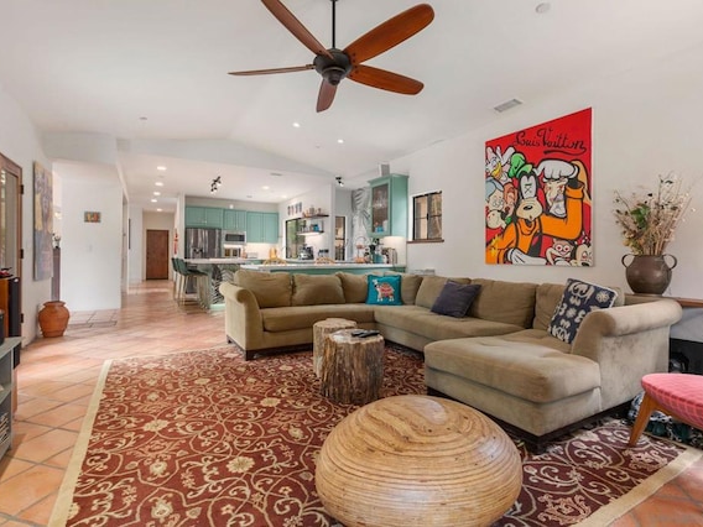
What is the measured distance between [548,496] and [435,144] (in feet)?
15.2

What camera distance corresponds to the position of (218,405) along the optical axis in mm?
2485

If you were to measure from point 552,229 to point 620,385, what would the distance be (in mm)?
1939

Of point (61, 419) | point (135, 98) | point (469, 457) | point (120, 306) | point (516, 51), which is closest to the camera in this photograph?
point (469, 457)

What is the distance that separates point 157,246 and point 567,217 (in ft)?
44.6

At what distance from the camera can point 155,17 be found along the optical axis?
273 centimetres

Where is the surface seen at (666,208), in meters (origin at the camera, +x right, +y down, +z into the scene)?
(2.50, -0.44, 2.90)

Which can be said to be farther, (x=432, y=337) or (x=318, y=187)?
(x=318, y=187)

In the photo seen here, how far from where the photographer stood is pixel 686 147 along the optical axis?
2.92 m

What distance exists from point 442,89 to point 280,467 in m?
3.91

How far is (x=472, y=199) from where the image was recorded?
4768 mm

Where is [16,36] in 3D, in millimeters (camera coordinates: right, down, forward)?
(-2517, -1706, 2649)

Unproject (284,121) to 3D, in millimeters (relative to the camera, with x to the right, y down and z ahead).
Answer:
(-1028, -2148, 5419)

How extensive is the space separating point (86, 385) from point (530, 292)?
390cm

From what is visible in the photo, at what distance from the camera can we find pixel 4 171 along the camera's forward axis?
339 cm

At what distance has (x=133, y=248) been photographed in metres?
11.9

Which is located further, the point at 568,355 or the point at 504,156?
the point at 504,156

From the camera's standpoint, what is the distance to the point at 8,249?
11.8ft

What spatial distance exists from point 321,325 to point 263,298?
113cm

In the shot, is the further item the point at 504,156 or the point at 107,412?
the point at 504,156

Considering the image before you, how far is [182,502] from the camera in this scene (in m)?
1.50

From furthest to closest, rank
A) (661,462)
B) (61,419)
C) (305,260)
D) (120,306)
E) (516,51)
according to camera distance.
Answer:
(305,260) → (120,306) → (516,51) → (61,419) → (661,462)

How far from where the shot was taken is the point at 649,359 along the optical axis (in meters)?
2.47
